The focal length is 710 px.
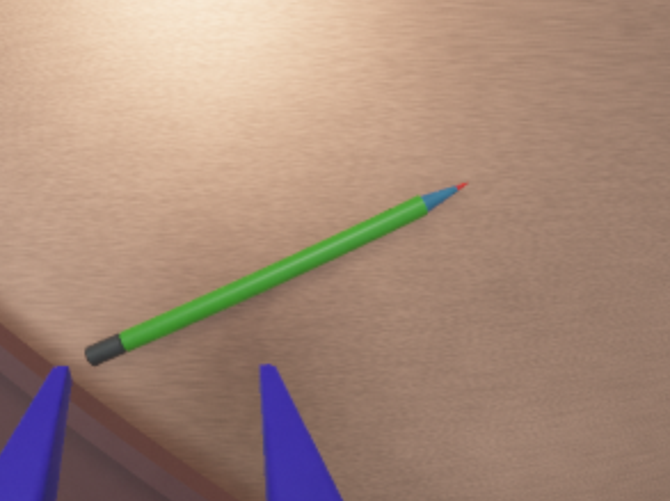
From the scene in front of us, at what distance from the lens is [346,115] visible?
23.6 centimetres

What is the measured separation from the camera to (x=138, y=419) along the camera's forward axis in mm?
234

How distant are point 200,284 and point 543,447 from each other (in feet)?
0.451

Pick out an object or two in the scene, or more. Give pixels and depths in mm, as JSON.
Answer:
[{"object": "pen", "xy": [268, 277], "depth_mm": 228}]

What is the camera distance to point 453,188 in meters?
0.236

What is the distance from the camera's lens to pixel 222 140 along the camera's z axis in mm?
232

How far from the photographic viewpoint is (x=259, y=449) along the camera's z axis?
23.9 cm

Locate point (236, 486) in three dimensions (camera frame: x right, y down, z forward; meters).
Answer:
(-0.032, 0.083, 0.238)

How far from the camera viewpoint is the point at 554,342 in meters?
0.247

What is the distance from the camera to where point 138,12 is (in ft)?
0.745

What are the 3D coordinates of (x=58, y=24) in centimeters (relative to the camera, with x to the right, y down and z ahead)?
(-9.5, -7.9, 22.4)

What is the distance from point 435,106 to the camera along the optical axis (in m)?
0.239
